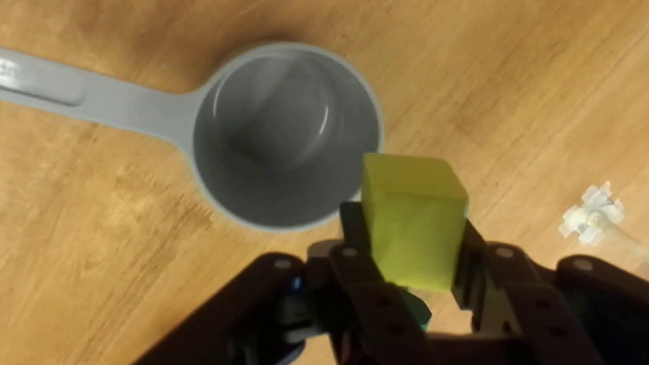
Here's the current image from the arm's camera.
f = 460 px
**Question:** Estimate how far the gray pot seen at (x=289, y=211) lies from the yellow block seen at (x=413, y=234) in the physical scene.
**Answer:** Estimated: 0.096 metres.

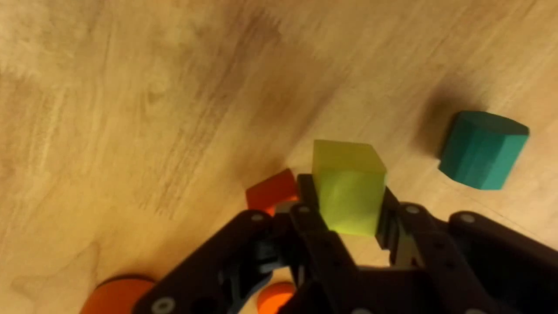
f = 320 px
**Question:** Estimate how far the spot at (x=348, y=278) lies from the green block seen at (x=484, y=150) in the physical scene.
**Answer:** Estimated: 0.150 metres.

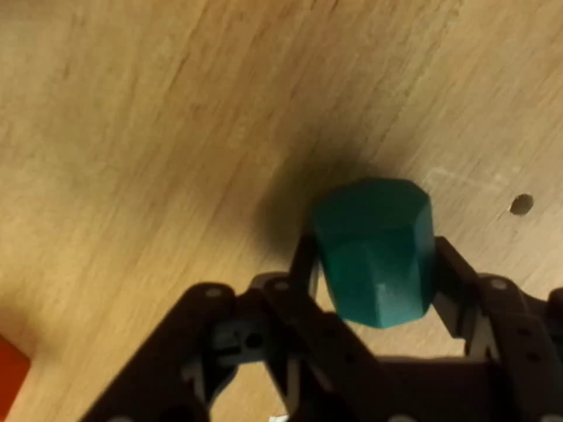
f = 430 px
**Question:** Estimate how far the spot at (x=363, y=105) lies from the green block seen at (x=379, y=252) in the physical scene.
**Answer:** Estimated: 0.050 metres.

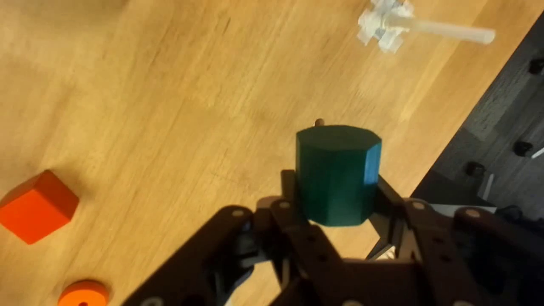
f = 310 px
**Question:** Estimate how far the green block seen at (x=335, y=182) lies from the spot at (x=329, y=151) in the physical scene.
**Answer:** Estimated: 0.014 metres.

